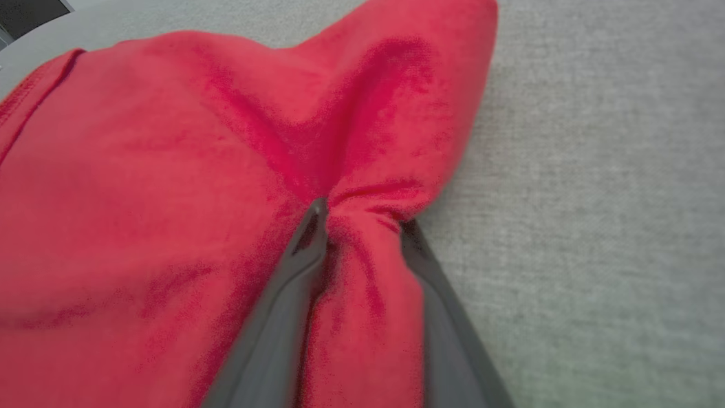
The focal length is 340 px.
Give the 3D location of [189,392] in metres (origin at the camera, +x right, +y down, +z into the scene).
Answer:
(-0.038, 0.041, 0.073)

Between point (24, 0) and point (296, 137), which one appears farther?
point (24, 0)

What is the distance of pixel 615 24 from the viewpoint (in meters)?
0.113

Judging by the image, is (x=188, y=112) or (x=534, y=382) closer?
(x=534, y=382)

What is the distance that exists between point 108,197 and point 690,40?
19.0cm

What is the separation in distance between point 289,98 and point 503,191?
67 millimetres

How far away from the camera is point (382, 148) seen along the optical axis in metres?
0.087

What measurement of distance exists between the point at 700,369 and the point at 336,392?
0.070 meters

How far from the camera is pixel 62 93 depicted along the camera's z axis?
129 millimetres

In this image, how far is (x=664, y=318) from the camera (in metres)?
0.068

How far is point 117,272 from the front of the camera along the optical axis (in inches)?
3.41

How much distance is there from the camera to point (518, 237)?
0.084 m

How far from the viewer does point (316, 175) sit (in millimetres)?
98

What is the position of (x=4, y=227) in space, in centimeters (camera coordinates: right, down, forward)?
(-11.7, 0.8, 10.4)

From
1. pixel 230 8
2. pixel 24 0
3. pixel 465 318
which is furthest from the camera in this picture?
pixel 24 0

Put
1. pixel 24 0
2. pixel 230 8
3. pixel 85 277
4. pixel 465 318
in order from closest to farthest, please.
pixel 465 318 < pixel 85 277 < pixel 230 8 < pixel 24 0

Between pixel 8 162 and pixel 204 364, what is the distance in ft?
0.378

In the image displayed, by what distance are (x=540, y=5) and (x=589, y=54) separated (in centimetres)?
3.6

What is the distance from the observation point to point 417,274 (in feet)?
0.245

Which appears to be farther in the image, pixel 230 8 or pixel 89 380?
pixel 230 8

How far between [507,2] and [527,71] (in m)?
0.047

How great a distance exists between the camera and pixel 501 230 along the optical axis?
0.086m

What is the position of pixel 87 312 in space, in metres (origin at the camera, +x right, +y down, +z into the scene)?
(-0.072, 0.028, 0.086)
